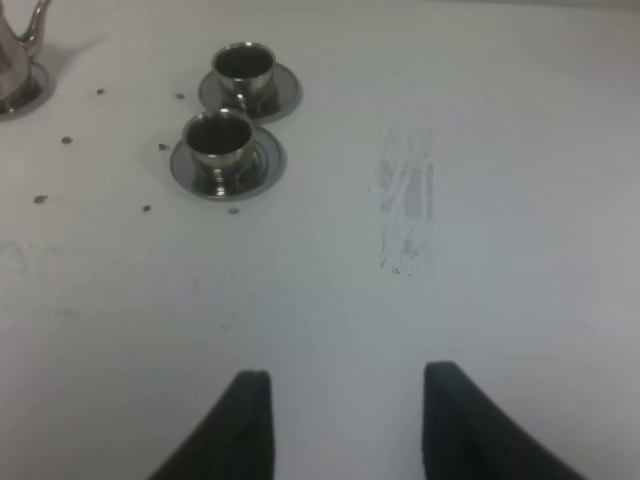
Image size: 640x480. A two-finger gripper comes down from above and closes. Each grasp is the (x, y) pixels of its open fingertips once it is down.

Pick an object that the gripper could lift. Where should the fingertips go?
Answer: [[172, 169], [272, 168]]

